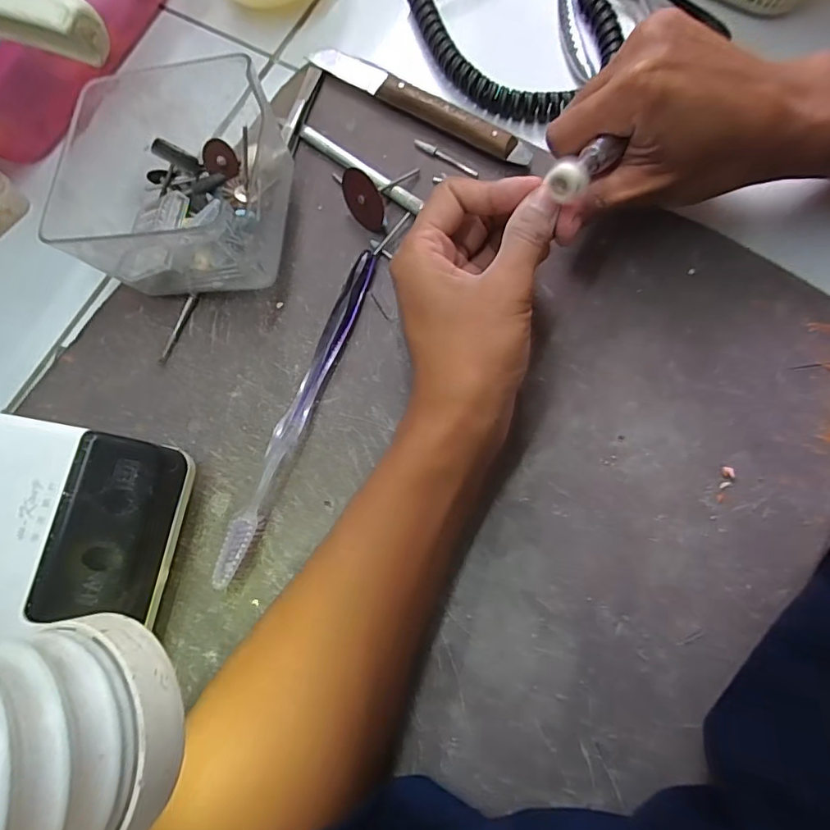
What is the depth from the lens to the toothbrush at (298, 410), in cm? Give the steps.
Edge pixels: (377, 252), (217, 589)
Real size parallel to the image plane ≈ 19.3 cm
Apparent size = sqrt((377 - 217)^2 + (589 - 252)^2) = 373 px
Focal length ≈ 520 px
Depth = focal length * real size / apparent size = 520 * 19.3 / 373 = 26.9 cm
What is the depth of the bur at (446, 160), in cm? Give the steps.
Edge pixels: (414, 141), (478, 176)
Real size parallel to the image plane ≈ 4.4 cm
Apparent size = sqrt((478 - 414)^2 + (176 - 141)^2) = 73 px
Depth = focal length * real size / apparent size = 520 * 4.4 / 73 = 31.3 cm
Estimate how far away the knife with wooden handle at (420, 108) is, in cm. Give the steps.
Edge pixels: (316, 53), (531, 160)
Real size parallel to the image plane ≈ 14.5 cm
Apparent size = sqrt((531 - 316)^2 + (160 - 53)^2) = 240 px
Depth = focal length * real size / apparent size = 520 * 14.5 / 240 = 31.4 cm
